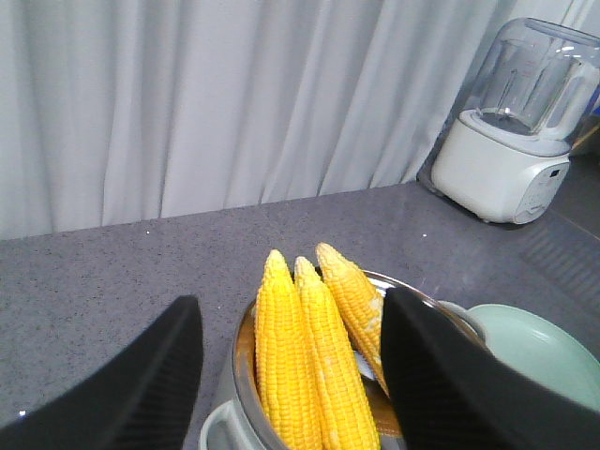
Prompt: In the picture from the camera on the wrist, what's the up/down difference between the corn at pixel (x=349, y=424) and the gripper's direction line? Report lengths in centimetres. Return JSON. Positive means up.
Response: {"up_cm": -22.6}

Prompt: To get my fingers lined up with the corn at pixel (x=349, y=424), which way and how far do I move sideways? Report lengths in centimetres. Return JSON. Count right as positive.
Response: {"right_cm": 5.0}

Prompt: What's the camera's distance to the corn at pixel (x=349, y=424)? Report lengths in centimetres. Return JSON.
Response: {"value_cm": 37.1}

